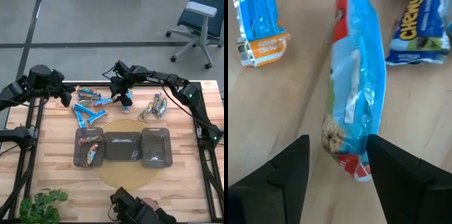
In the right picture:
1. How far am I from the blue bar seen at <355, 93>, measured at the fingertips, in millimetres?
30
